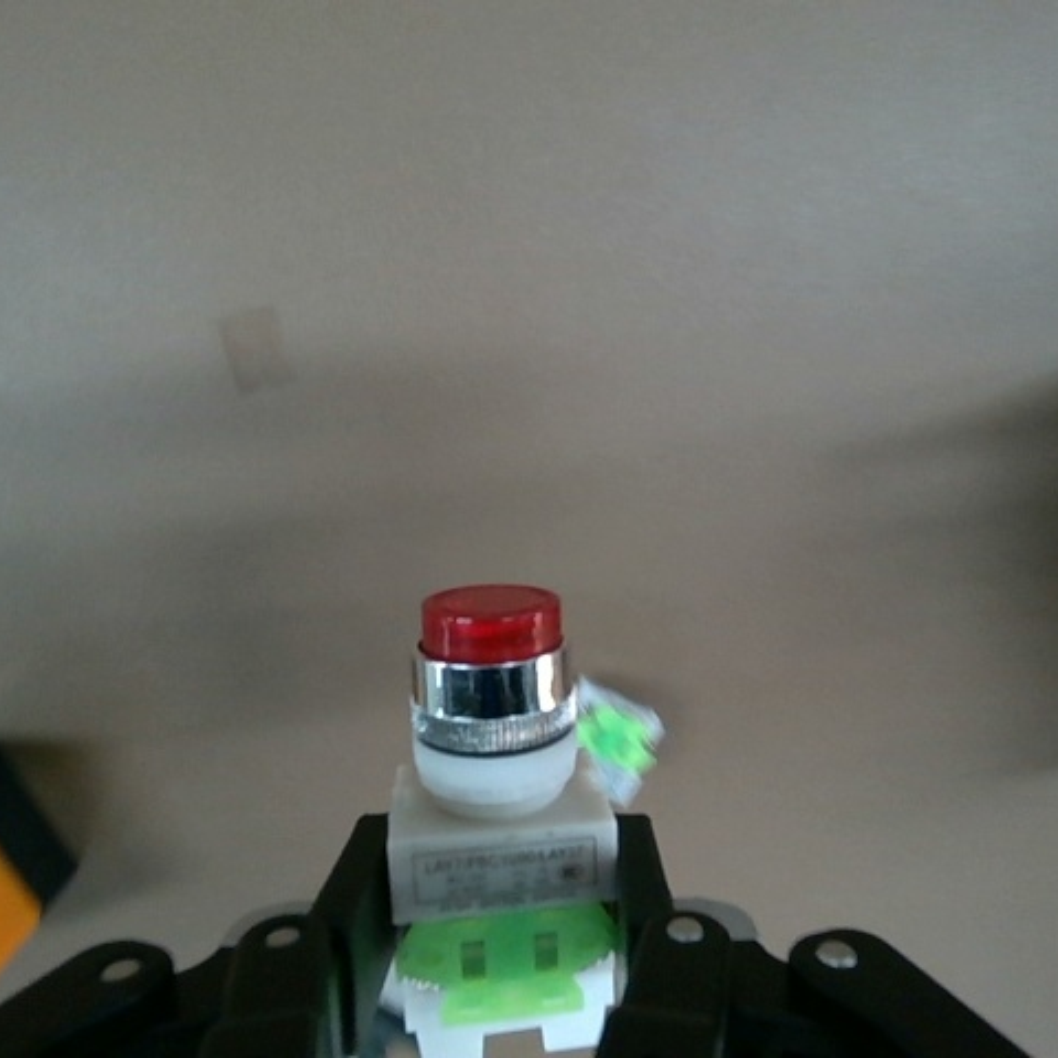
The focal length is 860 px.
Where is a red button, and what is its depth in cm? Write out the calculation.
Position in the image: (481, 622)
Endpoints: (424, 624), (560, 624)
Size in pixels = 560 - 424 = 136 px
Actual size ≈ 2.2 cm
Distance from the camera = focal length · actual size / size in pixels = 860 · 2.2 / 136 = 13.9 cm
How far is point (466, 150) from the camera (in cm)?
30.3
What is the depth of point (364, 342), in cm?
32.1
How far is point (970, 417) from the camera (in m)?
0.334
